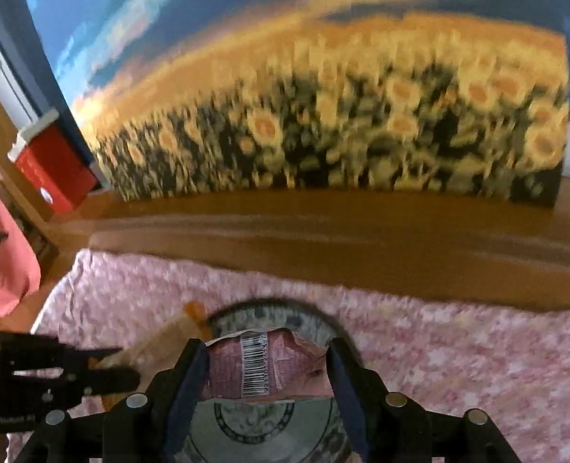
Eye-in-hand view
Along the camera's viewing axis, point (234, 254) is 10.2 inches out.
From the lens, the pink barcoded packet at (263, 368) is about 4.0 inches away.
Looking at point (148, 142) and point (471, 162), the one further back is point (148, 142).
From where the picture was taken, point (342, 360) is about 3.5 inches away.
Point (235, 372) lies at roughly 4.0 inches from the camera.
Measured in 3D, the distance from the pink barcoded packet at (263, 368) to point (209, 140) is 8.0 inches.
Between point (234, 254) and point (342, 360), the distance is 7.2 inches.
